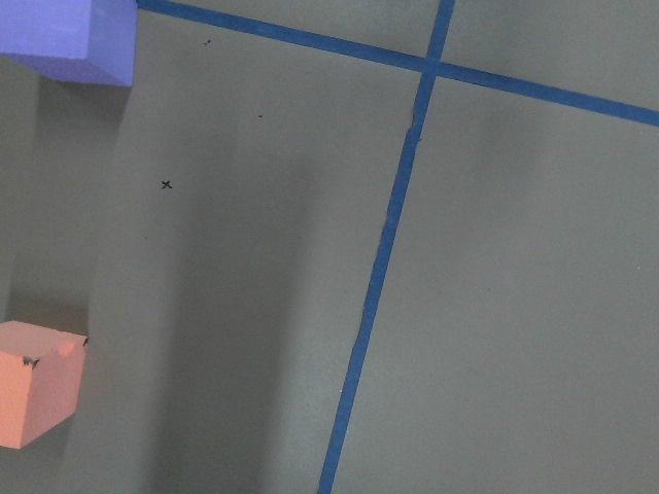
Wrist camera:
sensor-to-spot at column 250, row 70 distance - 34.1 centimeters
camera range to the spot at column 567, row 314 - 34.2 centimeters
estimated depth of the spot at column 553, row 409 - 34.6 centimeters
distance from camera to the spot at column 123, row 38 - 32.6 centimeters
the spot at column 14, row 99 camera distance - 34.7 centimeters
